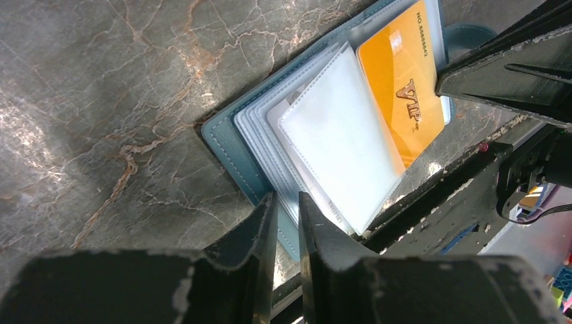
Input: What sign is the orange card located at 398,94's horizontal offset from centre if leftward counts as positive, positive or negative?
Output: negative
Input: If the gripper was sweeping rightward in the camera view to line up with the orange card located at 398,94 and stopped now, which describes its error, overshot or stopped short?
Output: stopped short
